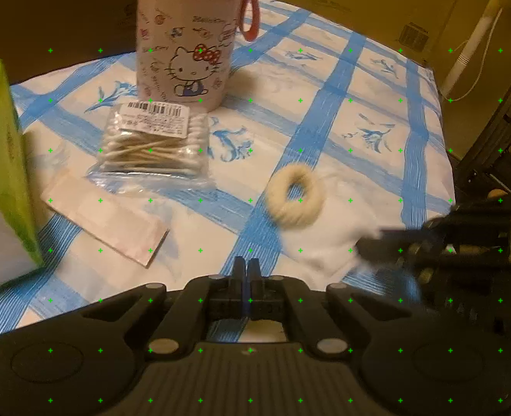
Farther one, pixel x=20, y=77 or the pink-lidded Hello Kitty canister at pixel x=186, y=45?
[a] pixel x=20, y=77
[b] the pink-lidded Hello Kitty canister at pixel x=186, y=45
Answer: a
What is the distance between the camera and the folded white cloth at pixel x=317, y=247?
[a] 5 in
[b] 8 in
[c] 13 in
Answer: b
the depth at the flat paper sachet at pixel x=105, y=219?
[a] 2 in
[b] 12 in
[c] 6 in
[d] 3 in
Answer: c
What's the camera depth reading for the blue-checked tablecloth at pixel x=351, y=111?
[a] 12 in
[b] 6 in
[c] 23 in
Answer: a
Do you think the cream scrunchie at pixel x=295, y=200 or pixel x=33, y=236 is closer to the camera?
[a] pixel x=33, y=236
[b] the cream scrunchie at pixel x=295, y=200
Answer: a
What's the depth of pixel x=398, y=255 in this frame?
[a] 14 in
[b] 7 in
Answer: b
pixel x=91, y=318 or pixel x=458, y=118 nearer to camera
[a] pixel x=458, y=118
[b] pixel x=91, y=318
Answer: b
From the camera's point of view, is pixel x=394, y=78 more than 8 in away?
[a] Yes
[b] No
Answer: a
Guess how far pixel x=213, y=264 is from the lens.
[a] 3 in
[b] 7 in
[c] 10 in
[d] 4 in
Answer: b
